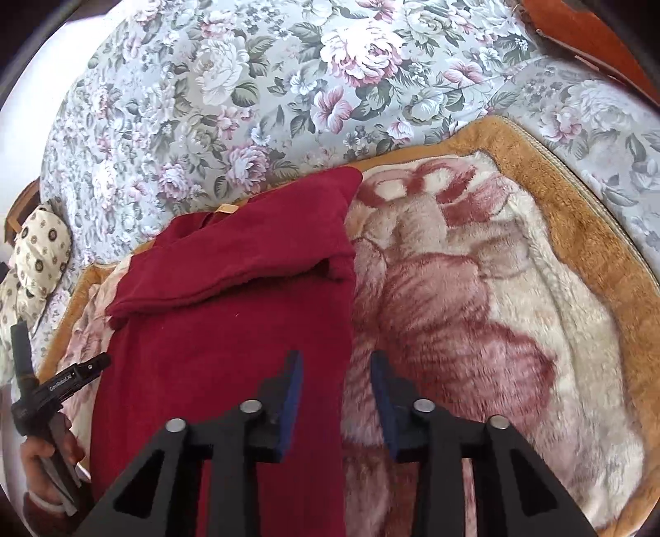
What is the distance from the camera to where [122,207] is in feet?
1.296

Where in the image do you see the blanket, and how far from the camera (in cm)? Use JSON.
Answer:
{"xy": [474, 310], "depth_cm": 13.7}

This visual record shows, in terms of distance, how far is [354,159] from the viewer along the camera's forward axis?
33.0 centimetres

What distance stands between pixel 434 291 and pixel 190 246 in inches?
10.64

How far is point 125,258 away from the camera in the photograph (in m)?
0.420

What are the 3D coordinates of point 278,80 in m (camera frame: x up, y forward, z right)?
(0.310, 0.268, -0.079)

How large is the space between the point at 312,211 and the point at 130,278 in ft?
0.938

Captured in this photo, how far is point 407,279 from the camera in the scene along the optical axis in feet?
0.562

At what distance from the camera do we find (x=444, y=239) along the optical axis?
0.604 ft

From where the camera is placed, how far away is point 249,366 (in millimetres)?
164

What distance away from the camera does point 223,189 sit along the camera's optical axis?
14.68 inches

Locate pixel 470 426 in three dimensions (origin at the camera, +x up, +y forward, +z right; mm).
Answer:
(-44, 67, 46)

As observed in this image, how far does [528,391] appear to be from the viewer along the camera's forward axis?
0.333ft

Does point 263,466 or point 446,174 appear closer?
point 263,466

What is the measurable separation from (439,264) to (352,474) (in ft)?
0.478

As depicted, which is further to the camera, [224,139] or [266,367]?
[224,139]

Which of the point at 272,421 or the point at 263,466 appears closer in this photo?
the point at 272,421

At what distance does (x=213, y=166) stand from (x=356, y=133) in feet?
0.762
